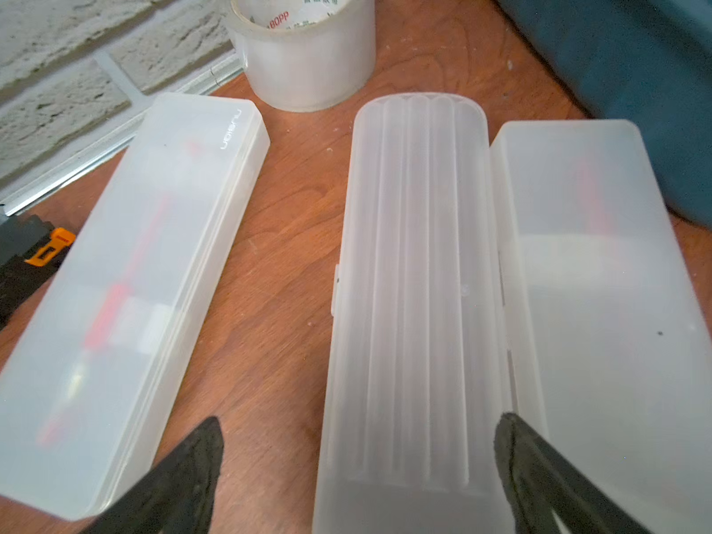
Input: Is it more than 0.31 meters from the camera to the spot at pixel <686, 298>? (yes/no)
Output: no
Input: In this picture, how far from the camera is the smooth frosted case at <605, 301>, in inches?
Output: roughly 5.1 inches
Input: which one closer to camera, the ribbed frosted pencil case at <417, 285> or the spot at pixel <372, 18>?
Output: the ribbed frosted pencil case at <417, 285>
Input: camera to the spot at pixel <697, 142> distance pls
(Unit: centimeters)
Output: roughly 13.5 centimeters
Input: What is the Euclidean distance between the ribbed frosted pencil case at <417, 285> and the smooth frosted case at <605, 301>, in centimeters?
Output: roughly 8.3 centimeters
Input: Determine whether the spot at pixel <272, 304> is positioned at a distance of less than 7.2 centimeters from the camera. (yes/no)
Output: no
